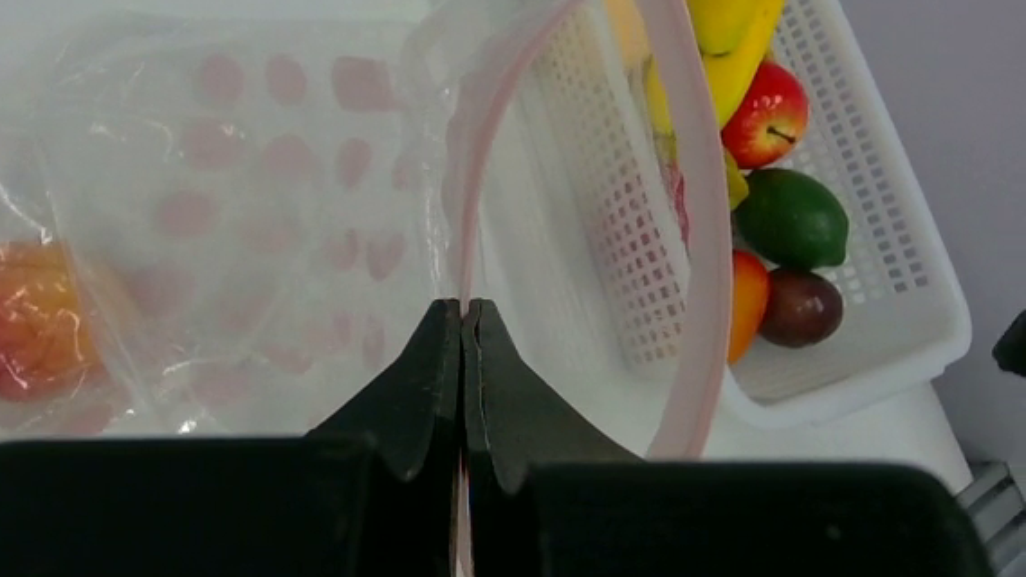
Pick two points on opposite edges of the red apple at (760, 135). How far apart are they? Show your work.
Physical size ≈ 7.2 cm
Opposite edges: (741, 168), (794, 78)
Size in the image = √((794 - 741)² + (168 - 78)²) = 104 px
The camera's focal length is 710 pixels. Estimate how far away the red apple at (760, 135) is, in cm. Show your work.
Depth = focal length · physical size / size in the image = 710 · 7.2 / 104 = 49.2 cm
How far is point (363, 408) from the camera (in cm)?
8.9
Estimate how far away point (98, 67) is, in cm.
35.6
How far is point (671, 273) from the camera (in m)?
0.375
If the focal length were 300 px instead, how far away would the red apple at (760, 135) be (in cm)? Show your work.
Depth = focal length · physical size / size in the image = 300 · 7.2 / 104 = 20.8 cm
